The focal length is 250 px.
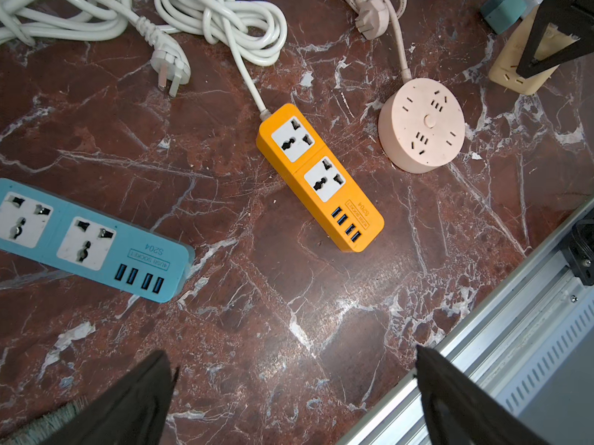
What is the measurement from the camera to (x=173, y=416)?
23.2 centimetres

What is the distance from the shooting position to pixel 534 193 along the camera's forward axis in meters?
0.363

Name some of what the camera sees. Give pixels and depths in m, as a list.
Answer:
- blue plastic power strip (76, 238): 0.200 m
- white three-pin plug (169, 69): 0.234 m

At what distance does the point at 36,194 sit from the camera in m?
0.195

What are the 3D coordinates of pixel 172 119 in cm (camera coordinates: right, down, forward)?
(-12.9, -10.0, 25.4)

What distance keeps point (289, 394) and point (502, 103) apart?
1.508ft

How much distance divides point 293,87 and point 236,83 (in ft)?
0.215

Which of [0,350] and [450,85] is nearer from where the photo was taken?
[0,350]

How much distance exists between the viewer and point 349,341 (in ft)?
0.915

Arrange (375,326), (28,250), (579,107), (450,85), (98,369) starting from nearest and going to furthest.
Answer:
(28,250) → (98,369) → (375,326) → (450,85) → (579,107)

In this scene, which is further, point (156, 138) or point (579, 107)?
point (579, 107)

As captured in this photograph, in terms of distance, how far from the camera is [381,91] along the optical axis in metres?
0.318

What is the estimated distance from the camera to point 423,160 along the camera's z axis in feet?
0.949

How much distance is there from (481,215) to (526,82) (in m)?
0.157

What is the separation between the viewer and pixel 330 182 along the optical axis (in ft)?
0.843

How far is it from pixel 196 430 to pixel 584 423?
0.500m

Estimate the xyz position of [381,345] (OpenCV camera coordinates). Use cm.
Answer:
(9.7, 13.2, 28.8)

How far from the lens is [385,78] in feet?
1.053
